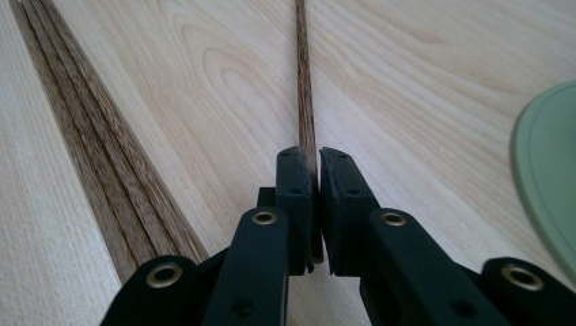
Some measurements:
extra camera distance the dark wooden chopstick at [303, 82] compared to the flat dark wooden strip at [102, 156] - 28 mm
depth of the spot at pixel [285, 15] - 197 mm
estimated 3D distance, the flat dark wooden strip at [102, 156] to the dark wooden chopstick at [303, 82] - 105 mm
the spot at pixel [139, 245]-the spot at pixel [97, 113] closer to camera - the spot at pixel [139, 245]
